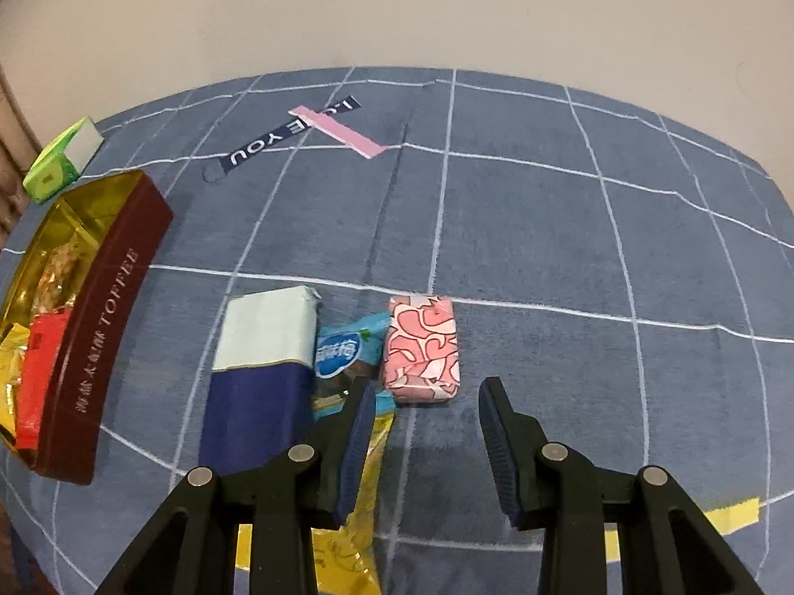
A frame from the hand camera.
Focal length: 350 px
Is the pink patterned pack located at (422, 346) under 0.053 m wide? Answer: Yes.
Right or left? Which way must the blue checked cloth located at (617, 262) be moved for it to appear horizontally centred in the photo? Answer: Left.
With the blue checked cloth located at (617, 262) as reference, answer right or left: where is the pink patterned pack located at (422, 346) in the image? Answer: Left.
